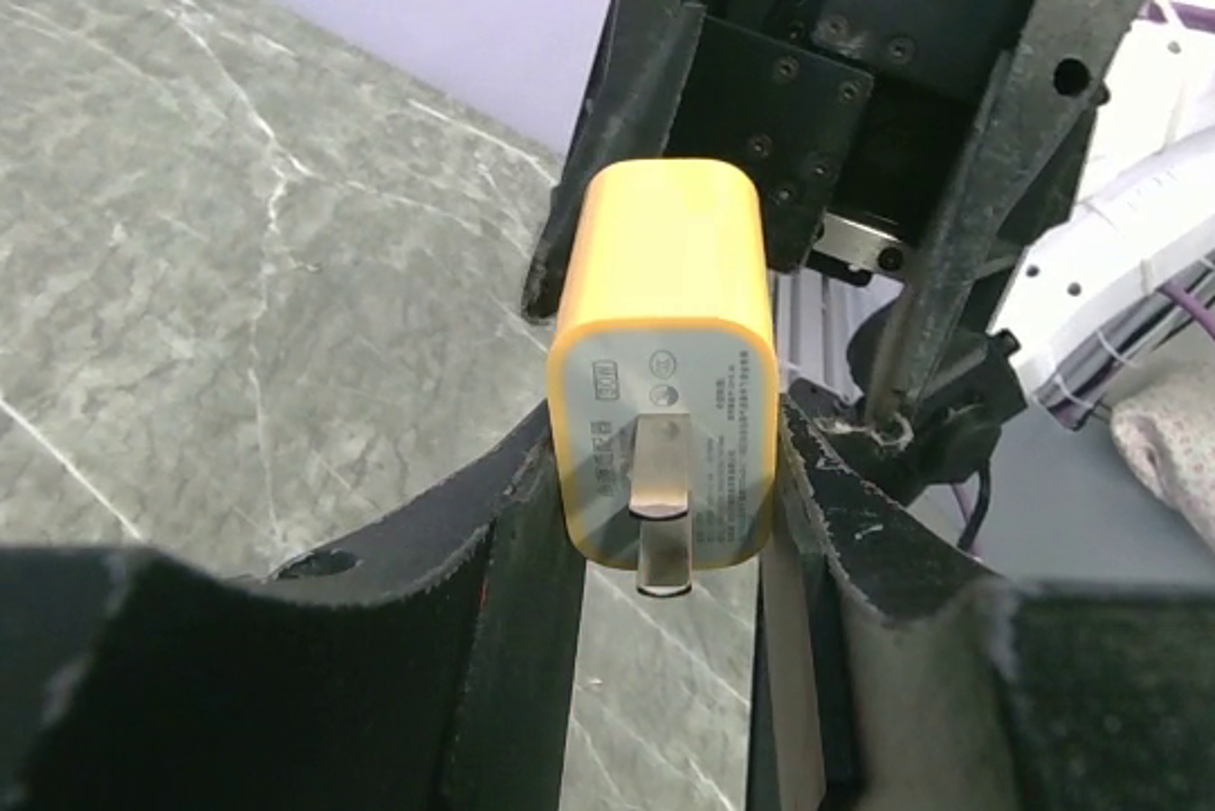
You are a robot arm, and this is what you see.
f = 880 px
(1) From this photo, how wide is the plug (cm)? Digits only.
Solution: 2.6
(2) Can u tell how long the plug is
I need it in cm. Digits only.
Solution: 5.9
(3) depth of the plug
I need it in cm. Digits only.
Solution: 10.0
